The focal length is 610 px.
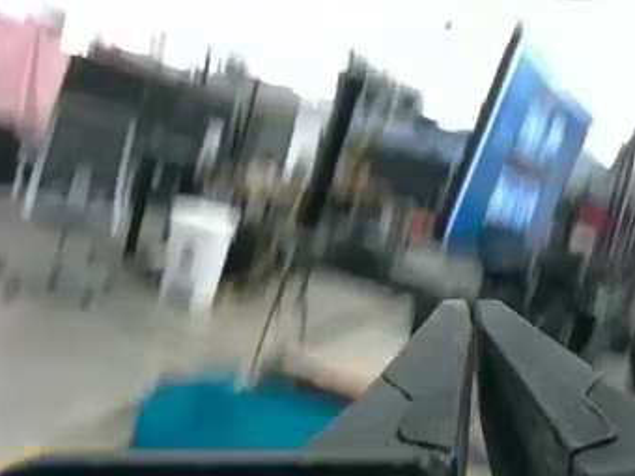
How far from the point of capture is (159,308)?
3.934m

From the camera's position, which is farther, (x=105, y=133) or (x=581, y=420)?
(x=105, y=133)

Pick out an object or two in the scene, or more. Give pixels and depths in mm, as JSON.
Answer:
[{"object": "blue bin", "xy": [219, 417], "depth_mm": 670}]

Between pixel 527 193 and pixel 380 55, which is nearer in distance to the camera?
pixel 527 193

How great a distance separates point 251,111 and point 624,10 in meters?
2.729

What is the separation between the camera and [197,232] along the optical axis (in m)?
4.012

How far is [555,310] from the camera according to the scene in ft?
2.132

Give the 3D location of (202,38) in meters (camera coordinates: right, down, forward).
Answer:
(-0.833, -1.489, 4.651)

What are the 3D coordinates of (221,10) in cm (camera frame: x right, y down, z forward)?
(-68.9, -167.8, 456.7)

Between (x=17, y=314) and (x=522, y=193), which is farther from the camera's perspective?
(x=17, y=314)

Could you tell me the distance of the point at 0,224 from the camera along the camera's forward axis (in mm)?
4993

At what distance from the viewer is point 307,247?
1.313m

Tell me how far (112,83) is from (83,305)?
1693 millimetres

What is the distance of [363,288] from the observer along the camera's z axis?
1.268 metres

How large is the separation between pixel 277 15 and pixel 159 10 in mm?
908

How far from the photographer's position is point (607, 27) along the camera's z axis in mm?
3752

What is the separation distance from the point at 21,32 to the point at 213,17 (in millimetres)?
1333

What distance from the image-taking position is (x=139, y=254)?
4.764m
